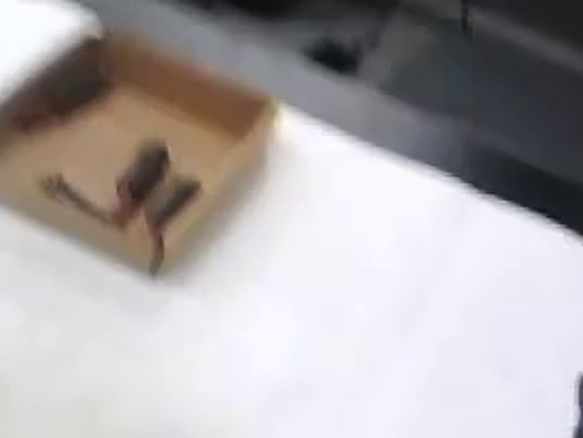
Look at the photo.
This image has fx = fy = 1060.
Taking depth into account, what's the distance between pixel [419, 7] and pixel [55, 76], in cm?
I get 152.8cm.
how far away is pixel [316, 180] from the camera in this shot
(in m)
0.720m.
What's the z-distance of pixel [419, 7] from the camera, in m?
Roughly 2.137m.
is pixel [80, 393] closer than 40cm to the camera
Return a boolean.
False
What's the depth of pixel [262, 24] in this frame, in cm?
Around 200.2cm.
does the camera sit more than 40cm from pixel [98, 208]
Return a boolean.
True
